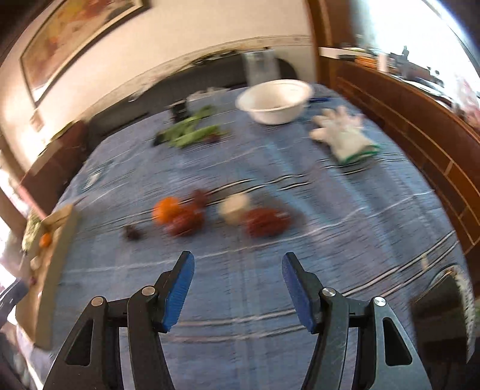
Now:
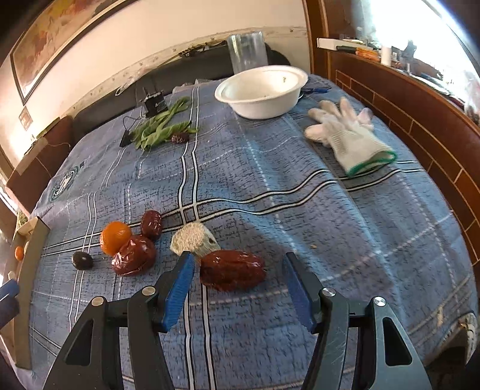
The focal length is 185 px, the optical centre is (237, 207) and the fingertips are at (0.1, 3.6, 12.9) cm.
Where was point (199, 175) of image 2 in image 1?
[233, 165]
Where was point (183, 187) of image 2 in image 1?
[222, 173]
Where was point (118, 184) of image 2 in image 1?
[161, 174]
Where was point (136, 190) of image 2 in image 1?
[180, 177]
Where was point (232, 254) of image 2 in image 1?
[266, 210]
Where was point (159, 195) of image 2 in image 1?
[202, 179]
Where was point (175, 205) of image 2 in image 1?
[217, 185]
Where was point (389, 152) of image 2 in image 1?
[374, 146]
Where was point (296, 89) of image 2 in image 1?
[303, 101]
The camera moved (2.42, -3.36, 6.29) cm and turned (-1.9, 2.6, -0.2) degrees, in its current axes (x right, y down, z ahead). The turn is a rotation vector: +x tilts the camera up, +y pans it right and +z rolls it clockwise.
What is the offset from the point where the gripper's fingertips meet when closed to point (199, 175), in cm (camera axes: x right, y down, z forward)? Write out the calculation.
Match in image 1: (233, 165)
Lens distortion: small
Without the rotation = (233, 165) rotated by (1.9, -2.6, 0.2) degrees = (225, 158)
Shift in x = 225 − 199 = 26 px
Pixels from centre = 225 − 237 = -12 px
Depth = (focal length × move right − pixels from centre × move ahead) / shift = (185 × 2.42 − (-12) × 6.29) / 26 = (447.7 − (-75.48)) / 26 = 523.18 / 26 = 20.1 cm
Right of the camera ≈ -4.3 cm
Down from the camera ≈ -3.5 cm
Offset = (right, down, depth) − fingertips = (-4.3, -3.5, 20.1) − (0.1, 3.6, 12.9) = (-4.4, -7.1, 7.2) cm
If I closed now, would that point be between the fingertips? no
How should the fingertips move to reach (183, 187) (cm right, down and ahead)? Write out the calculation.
Match in image 1: (222, 173)
Lens distortion: small
Without the rotation = (222, 173) rotated by (1.9, -2.6, 0.2) degrees = (214, 166)
Shift in x = 214 − 183 = 31 px
Pixels from centre = 214 − 237 = -23 px
Depth = (focal length × move right − pixels from centre × move ahead) / shift = (185 × 2.42 − (-23) × 6.29) / 31 = (447.7 − (-144.67)) / 31 = 592.37 / 31 = 19.1 cm
Right of the camera = (x − centre x) × depth / focal length = (183 − 237) × 19.1 / 185 = -5.6 cm
Down from the camera = (y − centre y) × depth / focal length = (187 − 207) × 19.1 / 185 = -2.1 cm
Offset = (right, down, depth) − fingertips = (-5.6, -2.1, 19.1) − (0.1, 3.6, 12.9) = (-5.7, -5.7, 6.2) cm
If I closed now, would that point be between the fingertips? no
